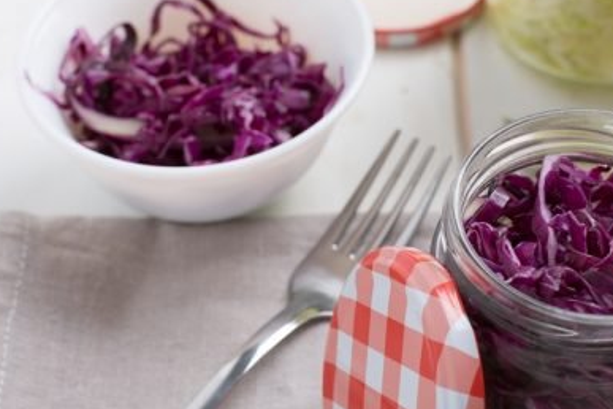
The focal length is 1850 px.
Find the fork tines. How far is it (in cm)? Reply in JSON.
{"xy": [374, 216], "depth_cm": 60.3}
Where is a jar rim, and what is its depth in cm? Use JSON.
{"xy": [588, 317], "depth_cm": 48.5}
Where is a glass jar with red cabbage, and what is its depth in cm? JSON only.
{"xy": [590, 303], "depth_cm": 49.9}
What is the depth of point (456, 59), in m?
0.70
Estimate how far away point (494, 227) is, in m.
0.53
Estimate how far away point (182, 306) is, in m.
0.59
